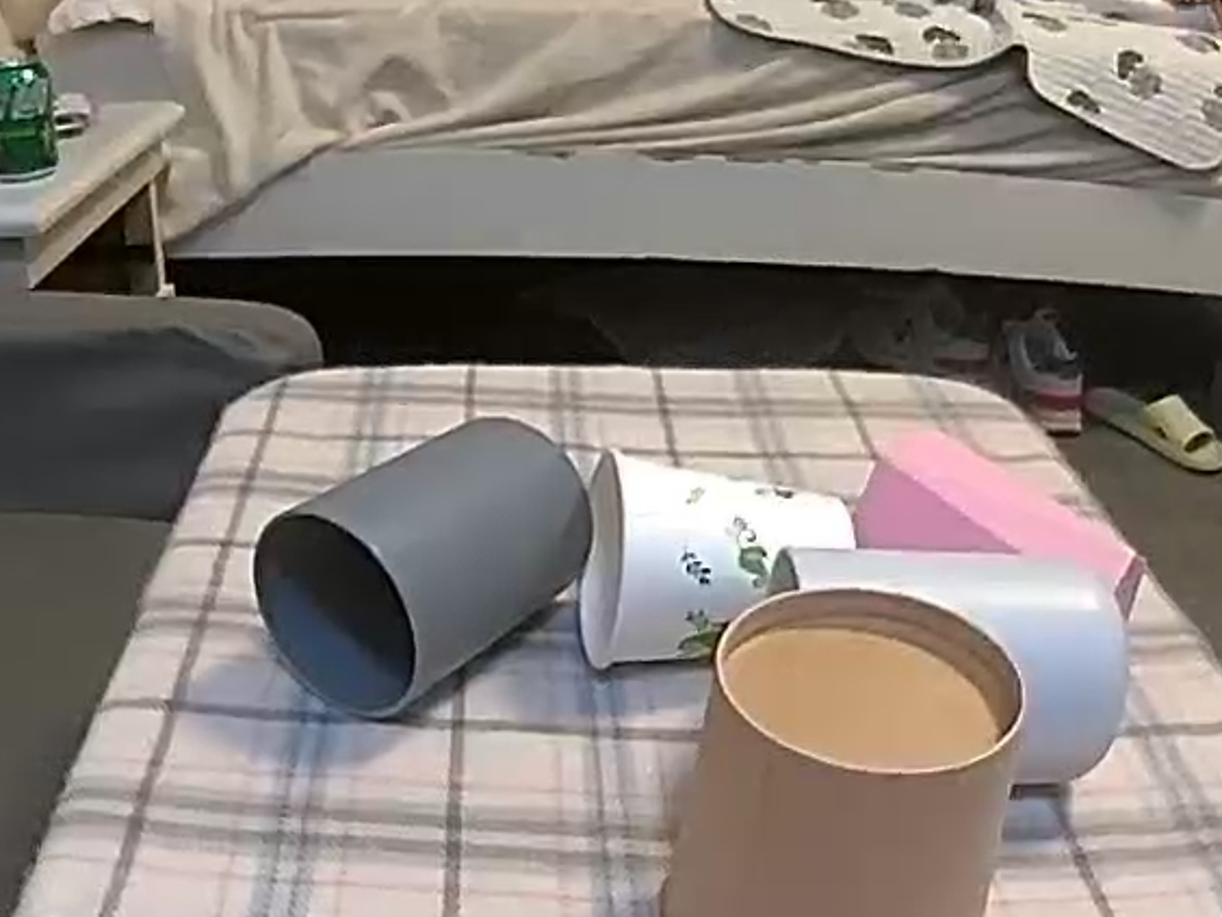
For an observer way out past the dark grey cup seen at (432, 556) and the brown paper cup seen at (839, 820), facing the camera, which would be the foreground object, the dark grey cup seen at (432, 556) or the brown paper cup seen at (839, 820)?
Options: the dark grey cup | the brown paper cup
the dark grey cup

To drag the dark grey cup seen at (432, 556) away from the white patterned cup seen at (683, 545), should I pull it leftward in the picture?
Options: no | yes
yes

If you listed the objects in the order a Hebrew reader scans a line, which comes last, the dark grey cup seen at (432, 556) or the white patterned cup seen at (683, 545)?
Options: the white patterned cup | the dark grey cup
the dark grey cup

A rope from the camera is just long enough to reach the dark grey cup seen at (432, 556). Would it reach the brown paper cup seen at (839, 820) too?
Options: yes | no
yes

